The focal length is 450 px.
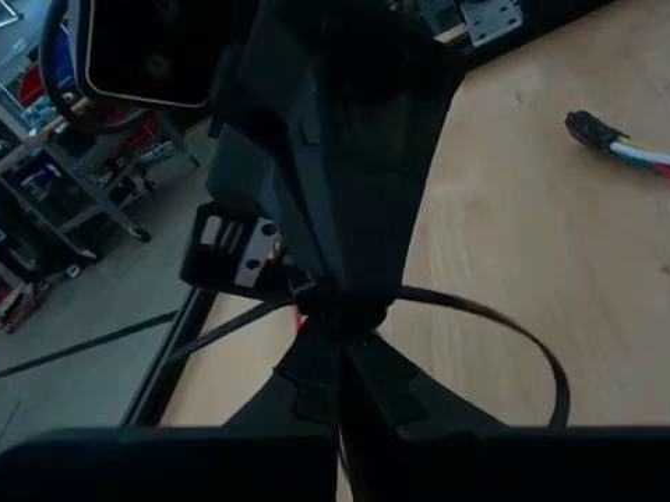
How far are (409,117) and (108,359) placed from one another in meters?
2.321

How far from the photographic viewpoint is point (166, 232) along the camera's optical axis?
9.786 ft

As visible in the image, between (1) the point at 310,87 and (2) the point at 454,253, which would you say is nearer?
(1) the point at 310,87

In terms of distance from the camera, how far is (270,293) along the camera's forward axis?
191 mm

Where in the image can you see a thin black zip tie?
[560,381]

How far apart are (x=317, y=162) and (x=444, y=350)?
0.180 meters

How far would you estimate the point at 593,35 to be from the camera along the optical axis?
417 mm

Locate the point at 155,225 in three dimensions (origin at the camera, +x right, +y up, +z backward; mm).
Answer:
(-1316, 190, -3217)

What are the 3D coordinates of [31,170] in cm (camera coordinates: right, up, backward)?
(-217.6, 57.7, -306.2)

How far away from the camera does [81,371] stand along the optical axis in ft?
6.959

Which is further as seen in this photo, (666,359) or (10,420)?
(10,420)

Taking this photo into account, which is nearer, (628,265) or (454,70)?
(454,70)

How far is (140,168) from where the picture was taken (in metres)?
3.775

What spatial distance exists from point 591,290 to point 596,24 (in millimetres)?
322

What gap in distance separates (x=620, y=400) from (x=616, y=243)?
0.092 m

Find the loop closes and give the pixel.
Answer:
(420, 294)

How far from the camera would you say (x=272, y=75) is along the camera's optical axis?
4.59 inches

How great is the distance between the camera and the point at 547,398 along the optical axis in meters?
0.203

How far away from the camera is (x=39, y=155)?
302.3cm
